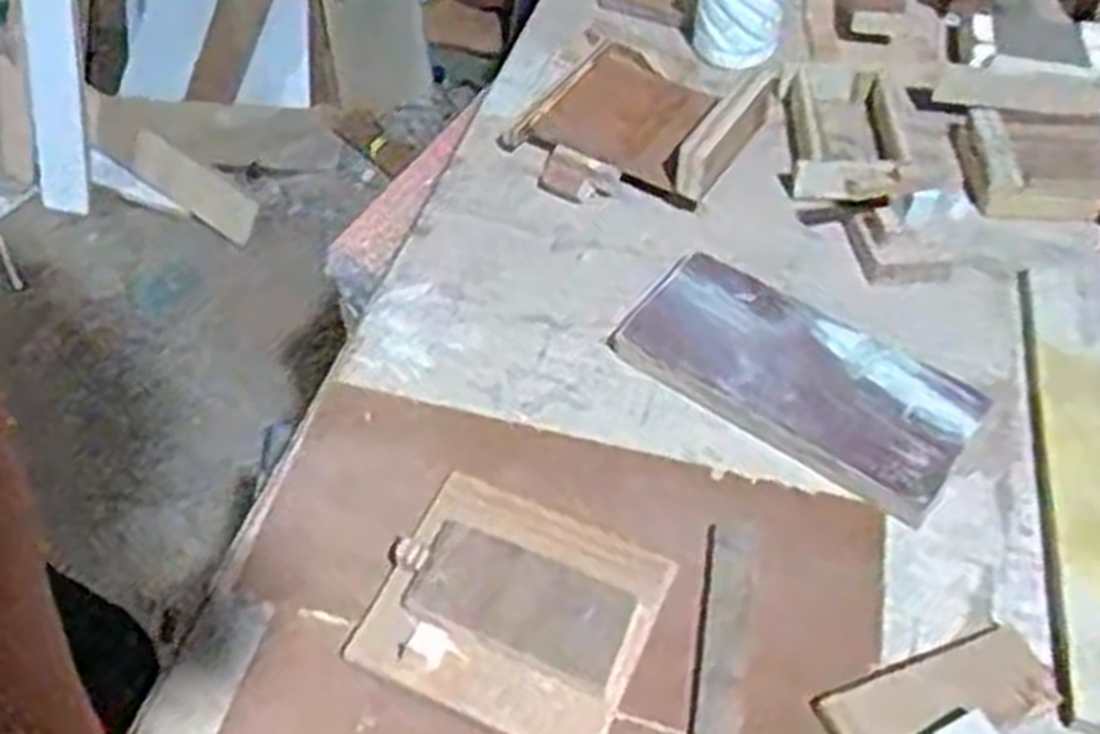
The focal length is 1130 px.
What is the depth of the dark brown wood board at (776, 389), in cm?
65.4
